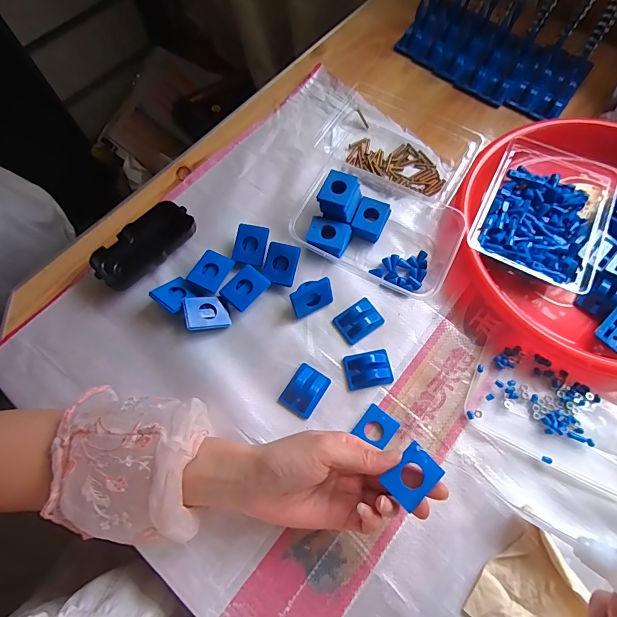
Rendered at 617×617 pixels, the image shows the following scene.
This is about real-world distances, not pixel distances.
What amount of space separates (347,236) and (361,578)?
31.5 cm

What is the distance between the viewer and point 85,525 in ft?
0.897

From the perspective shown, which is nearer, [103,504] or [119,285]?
[103,504]

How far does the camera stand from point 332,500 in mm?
299

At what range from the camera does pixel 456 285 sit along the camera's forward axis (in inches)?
15.90

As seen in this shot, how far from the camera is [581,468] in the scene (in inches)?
13.33

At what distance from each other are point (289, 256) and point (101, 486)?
257mm

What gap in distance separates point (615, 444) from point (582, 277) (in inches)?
6.22

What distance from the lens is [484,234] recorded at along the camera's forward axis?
0.399 metres

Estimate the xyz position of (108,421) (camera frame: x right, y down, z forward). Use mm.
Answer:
(-152, 86, 284)

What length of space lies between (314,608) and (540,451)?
0.787ft

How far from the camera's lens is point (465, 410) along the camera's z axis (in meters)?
0.353

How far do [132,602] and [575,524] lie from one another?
38.9cm

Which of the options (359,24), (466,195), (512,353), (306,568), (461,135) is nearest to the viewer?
(306,568)

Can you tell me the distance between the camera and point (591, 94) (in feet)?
1.669

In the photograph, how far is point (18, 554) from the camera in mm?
437

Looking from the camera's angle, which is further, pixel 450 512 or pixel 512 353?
pixel 512 353

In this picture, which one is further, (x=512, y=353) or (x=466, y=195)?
(x=466, y=195)

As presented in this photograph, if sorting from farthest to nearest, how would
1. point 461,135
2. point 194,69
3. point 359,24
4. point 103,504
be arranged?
1. point 194,69
2. point 359,24
3. point 461,135
4. point 103,504

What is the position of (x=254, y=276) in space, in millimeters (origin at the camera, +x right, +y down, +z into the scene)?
(-56, -33, 388)

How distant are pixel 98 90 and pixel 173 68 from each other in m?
0.213

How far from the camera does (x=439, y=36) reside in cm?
52.6

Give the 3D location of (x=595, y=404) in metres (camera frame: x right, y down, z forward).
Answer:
(0.273, 0.092, 0.355)
